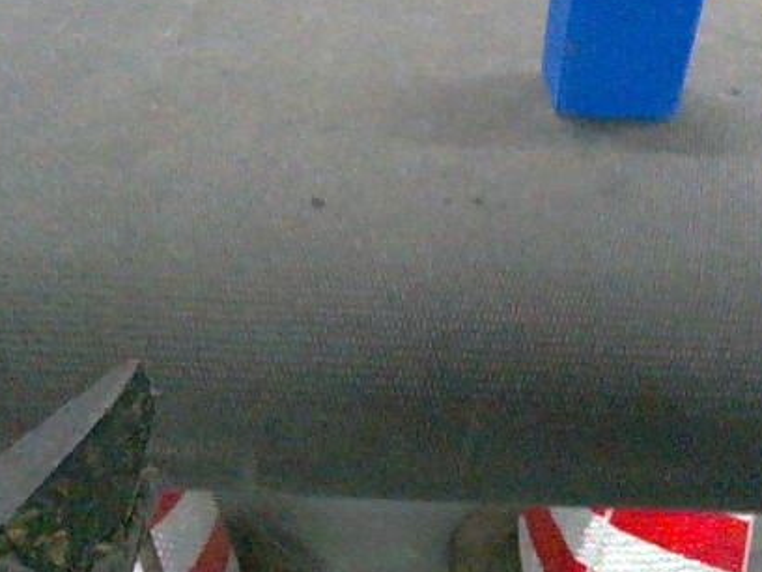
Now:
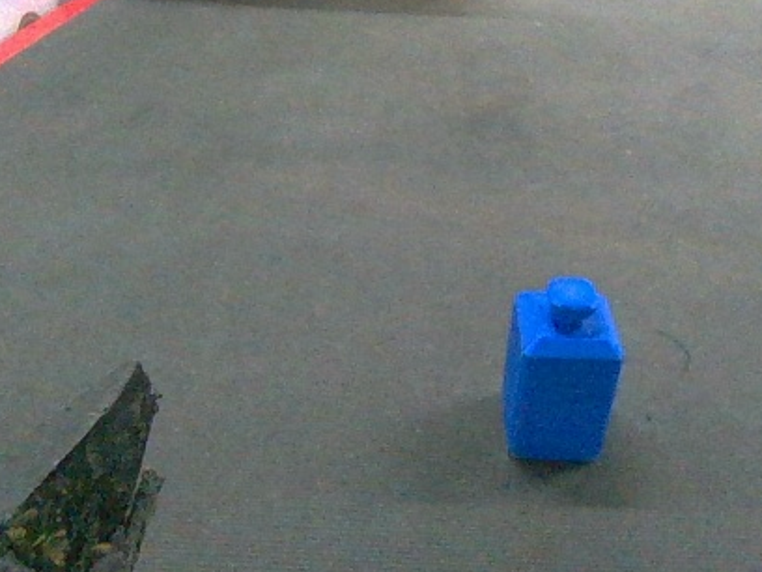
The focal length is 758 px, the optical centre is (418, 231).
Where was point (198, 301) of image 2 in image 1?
[156, 8]
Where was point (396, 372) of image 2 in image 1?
[404, 54]
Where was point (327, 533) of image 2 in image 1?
[311, 164]
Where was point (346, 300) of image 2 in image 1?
[340, 11]
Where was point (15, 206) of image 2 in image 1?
out of view
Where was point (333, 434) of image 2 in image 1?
[321, 93]
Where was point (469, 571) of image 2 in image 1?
[512, 197]
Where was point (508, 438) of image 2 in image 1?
[556, 84]
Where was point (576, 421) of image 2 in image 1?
[650, 43]
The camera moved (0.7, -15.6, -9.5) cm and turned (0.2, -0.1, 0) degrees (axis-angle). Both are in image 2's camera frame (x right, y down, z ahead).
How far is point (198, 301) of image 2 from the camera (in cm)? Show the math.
Match in image 1: (156, 8)
Lens distortion: small
Without the rotation = (156, 8) rotated by (-0.2, 0.1, 0) degrees = (158, 11)
Disparity in y = 11 - 301 = -290 px
Pixels from centre = 11 - 231 = -220 px
Depth = (focal length × move down - pixels from centre × move ahead) / disparity = (758 × (-15.6) - (-220) × (-9.5)) / (-290) = (-11824.8 - 2090) / (-290) = -13914.8 / (-290) = 48.0 cm
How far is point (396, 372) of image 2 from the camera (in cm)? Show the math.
Match in image 1: (404, 54)
Lens distortion: small
Without the rotation = (404, 54) rotated by (-0.2, 0.1, 0) degrees = (405, 57)
Disparity in y = 57 - 372 = -315 px
Pixels from centre = 57 - 231 = -174 px
Depth = (focal length × move down - pixels from centre × move ahead) / disparity = (758 × (-15.6) - (-174) × (-9.5)) / (-315) = (-11824.8 - 1653) / (-315) = -13477.8 / (-315) = 42.8 cm
